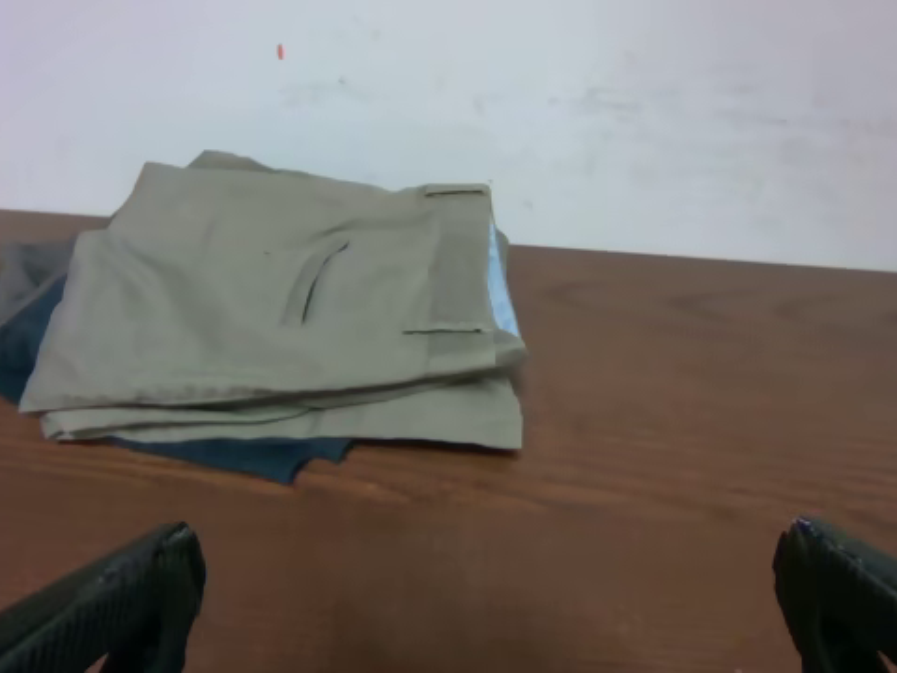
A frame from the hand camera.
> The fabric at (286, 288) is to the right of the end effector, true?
no
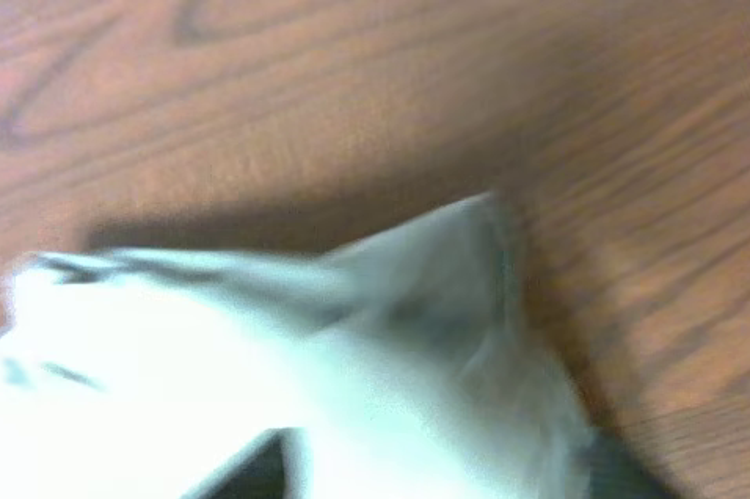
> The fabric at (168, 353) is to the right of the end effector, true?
no
